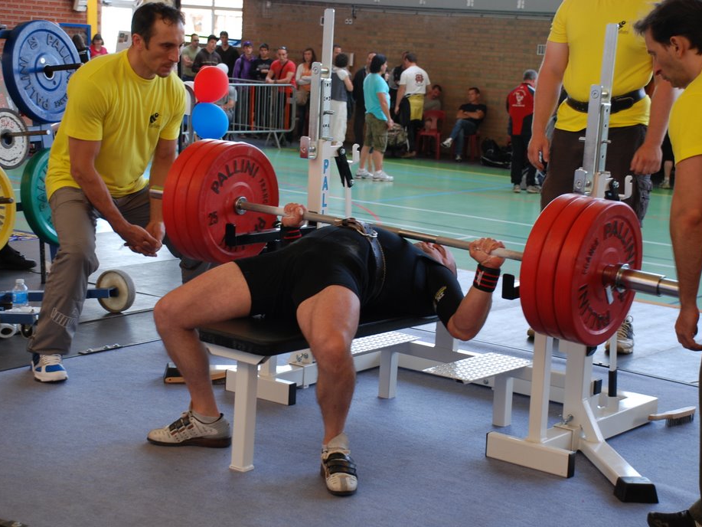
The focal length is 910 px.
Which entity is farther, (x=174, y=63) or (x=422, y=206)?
(x=422, y=206)

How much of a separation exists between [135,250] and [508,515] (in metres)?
1.92

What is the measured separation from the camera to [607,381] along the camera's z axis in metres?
3.71

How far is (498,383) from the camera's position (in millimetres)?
3270

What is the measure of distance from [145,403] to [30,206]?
1.54 metres

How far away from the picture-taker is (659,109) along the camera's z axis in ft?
10.6

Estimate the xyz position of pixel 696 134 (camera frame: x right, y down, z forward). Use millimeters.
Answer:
(801, -299, 2106)

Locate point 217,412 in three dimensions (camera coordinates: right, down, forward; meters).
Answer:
(-0.43, 0.48, 2.98)

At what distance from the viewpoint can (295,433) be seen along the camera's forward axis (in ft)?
10.2

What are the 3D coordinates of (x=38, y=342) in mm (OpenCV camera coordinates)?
(-1211, 307, 3556)

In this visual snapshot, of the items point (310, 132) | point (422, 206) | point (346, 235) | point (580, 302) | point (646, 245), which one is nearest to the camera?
point (580, 302)

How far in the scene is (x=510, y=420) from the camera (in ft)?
10.9

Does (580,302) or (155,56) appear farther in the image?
(155,56)

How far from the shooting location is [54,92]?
4.62 metres

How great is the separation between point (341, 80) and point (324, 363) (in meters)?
9.05

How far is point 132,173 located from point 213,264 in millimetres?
509

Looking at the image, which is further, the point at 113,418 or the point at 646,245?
the point at 646,245

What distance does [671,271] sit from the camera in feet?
19.8

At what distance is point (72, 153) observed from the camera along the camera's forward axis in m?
3.51

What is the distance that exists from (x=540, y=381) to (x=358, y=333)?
59 centimetres

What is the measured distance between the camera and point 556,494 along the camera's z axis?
271 centimetres

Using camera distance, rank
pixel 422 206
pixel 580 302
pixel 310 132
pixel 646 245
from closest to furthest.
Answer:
pixel 580 302
pixel 310 132
pixel 646 245
pixel 422 206

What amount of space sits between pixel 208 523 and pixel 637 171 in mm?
2008
